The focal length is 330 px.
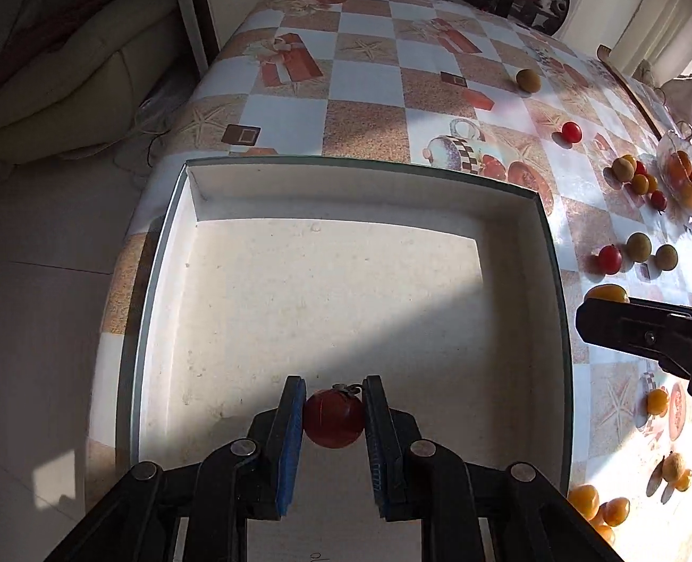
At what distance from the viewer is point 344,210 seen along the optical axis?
0.635 feet

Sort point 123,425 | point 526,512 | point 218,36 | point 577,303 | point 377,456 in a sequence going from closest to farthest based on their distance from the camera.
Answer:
point 526,512
point 377,456
point 123,425
point 577,303
point 218,36

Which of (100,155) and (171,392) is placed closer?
(171,392)

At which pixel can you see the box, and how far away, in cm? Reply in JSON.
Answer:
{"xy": [553, 279], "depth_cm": 15.5}

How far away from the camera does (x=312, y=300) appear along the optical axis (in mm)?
172

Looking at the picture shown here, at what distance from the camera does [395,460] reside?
2.95 inches

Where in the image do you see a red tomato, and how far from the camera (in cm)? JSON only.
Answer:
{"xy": [334, 418], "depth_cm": 10.7}

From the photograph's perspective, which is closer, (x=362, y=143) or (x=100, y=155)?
(x=362, y=143)

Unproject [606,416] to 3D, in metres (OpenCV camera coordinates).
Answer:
(0.182, 0.089, 0.160)

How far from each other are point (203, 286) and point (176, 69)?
4.599ft

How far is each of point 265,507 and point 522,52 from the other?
19.80 inches

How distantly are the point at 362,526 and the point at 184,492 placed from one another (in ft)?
0.360

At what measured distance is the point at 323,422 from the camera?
106 millimetres

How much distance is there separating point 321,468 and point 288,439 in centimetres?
7.3

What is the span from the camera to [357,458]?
0.473ft

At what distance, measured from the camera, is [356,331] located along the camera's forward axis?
6.61 inches

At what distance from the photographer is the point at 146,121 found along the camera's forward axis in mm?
948

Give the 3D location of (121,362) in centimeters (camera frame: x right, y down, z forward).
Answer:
(-12.8, 4.5, 15.2)

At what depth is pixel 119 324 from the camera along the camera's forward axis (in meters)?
0.159
